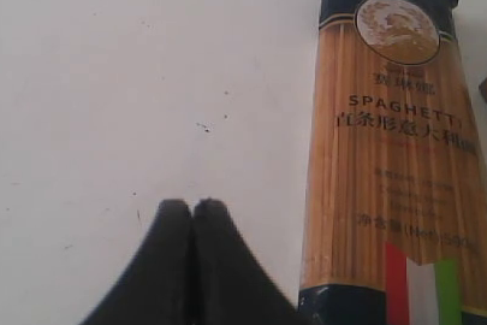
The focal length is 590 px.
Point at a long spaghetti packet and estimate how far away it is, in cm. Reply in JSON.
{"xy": [403, 281], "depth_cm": 24.2}
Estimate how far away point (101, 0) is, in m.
0.419
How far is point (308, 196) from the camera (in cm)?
29.2
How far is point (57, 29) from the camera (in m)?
0.390
